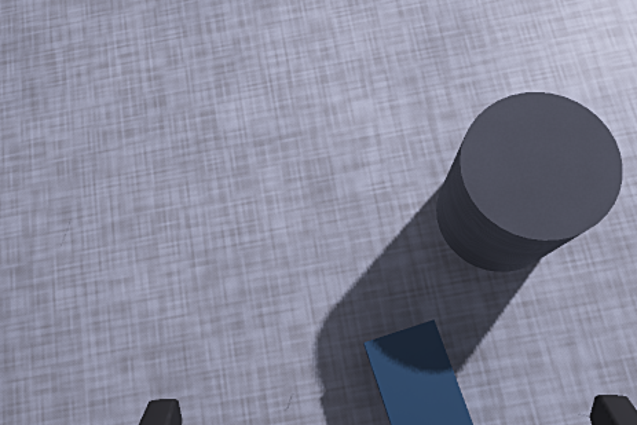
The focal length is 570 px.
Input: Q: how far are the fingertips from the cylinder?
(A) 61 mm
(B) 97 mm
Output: B
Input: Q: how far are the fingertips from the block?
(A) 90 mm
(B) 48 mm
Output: A
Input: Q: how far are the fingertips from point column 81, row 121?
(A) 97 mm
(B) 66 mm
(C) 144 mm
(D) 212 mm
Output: D
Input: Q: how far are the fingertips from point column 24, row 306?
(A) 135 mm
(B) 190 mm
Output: B
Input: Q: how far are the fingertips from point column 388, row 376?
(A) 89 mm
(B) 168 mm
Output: A
